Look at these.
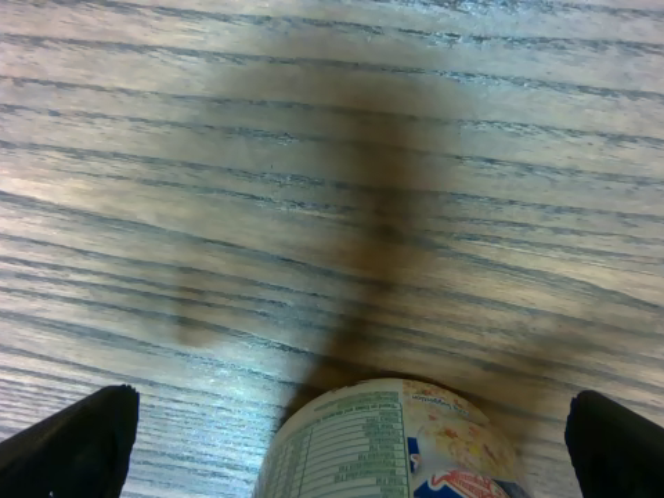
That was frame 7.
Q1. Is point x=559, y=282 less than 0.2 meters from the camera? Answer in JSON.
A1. {"value": true}

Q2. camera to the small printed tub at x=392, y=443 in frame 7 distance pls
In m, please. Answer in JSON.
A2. {"value_m": 0.088}

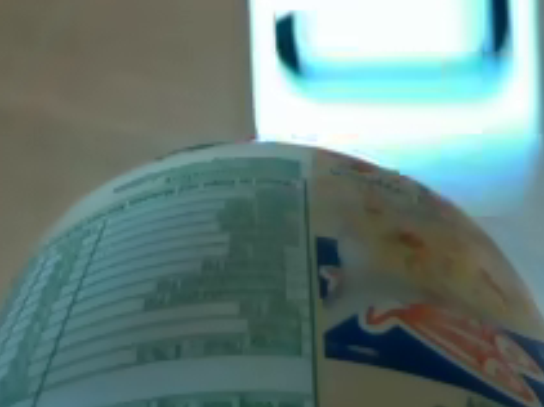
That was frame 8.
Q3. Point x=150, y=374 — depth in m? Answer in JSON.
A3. {"value_m": 0.068}

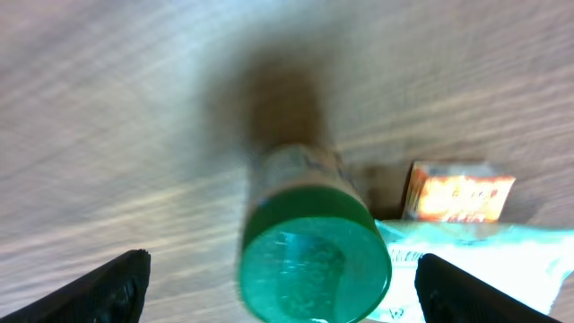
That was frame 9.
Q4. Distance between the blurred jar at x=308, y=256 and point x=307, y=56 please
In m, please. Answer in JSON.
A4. {"value_m": 0.106}

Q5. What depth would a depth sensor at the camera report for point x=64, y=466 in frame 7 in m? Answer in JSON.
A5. {"value_m": 0.076}

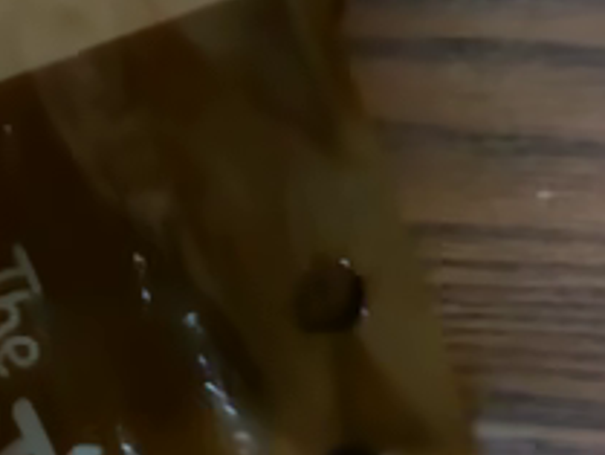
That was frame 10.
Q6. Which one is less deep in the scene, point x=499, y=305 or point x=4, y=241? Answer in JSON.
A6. {"value": "point x=4, y=241"}

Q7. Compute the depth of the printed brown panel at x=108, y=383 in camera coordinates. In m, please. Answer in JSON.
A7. {"value_m": 0.098}

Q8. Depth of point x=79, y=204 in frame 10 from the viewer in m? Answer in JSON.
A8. {"value_m": 0.094}

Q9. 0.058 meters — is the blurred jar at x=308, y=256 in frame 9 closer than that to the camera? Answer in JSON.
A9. {"value": false}

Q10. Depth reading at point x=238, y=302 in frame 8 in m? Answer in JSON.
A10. {"value_m": 0.073}

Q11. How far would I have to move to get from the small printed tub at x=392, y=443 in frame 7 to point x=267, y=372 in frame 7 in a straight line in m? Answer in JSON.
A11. {"value_m": 0.040}

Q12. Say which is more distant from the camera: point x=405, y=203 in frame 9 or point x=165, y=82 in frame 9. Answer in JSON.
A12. {"value": "point x=405, y=203 in frame 9"}

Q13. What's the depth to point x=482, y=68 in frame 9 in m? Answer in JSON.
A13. {"value_m": 0.165}

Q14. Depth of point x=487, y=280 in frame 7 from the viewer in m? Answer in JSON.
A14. {"value_m": 0.104}

